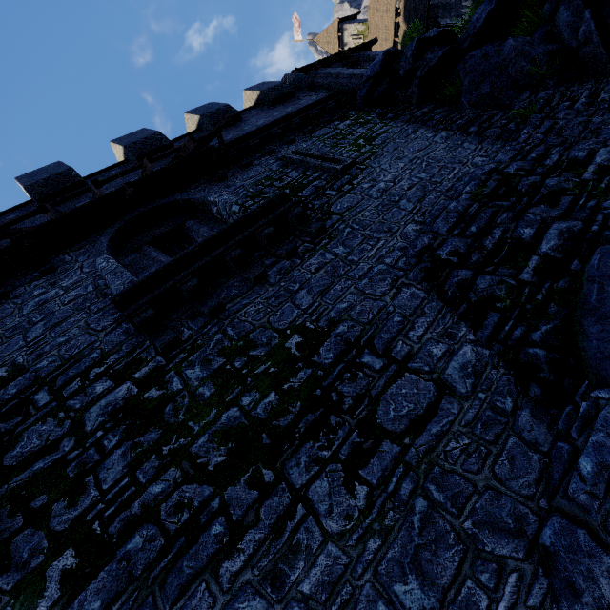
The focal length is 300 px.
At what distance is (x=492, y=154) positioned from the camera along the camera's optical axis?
25.1 feet

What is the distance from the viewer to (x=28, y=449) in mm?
4066

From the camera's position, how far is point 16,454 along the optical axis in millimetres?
4043

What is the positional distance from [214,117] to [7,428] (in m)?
11.0

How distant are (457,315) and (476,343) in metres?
0.52

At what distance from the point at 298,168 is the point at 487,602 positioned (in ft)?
30.6

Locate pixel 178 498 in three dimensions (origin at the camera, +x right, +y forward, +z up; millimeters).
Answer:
(-1413, 3412, -2170)

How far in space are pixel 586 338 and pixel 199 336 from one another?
5156 mm

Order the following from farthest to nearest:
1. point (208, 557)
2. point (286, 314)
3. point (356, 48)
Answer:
point (356, 48), point (286, 314), point (208, 557)

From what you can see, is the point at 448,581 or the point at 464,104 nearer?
the point at 448,581

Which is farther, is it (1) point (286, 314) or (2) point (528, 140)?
(2) point (528, 140)

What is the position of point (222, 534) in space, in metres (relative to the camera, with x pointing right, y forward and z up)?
(-0.85, 3.13, -2.35)

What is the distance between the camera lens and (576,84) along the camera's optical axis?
879cm

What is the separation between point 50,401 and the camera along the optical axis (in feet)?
14.9

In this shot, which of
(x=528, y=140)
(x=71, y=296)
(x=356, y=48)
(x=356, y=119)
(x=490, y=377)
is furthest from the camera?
(x=356, y=48)

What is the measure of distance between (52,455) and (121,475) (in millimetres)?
1112

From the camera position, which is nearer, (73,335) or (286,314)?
(286,314)

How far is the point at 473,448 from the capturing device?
3.35 m

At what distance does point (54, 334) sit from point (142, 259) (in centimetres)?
262

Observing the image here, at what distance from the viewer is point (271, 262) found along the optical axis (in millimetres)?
6102

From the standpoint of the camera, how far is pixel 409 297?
4.97m

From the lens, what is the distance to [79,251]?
7.44 metres

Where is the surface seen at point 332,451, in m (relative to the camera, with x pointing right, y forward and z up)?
(0.31, 3.53, -1.69)
